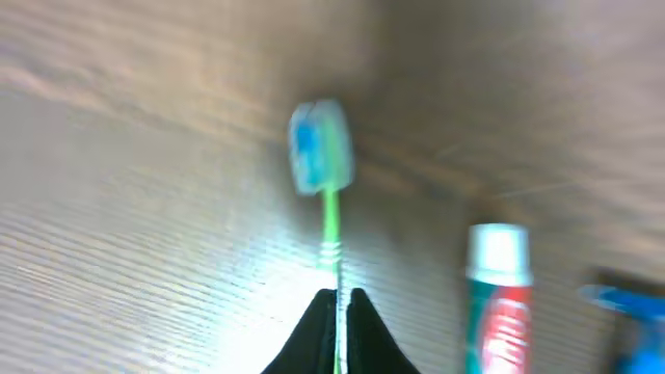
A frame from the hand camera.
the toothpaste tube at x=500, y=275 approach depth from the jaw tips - 1.6 inches
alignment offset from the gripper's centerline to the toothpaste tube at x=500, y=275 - 2.8 inches right, 0.9 inches down
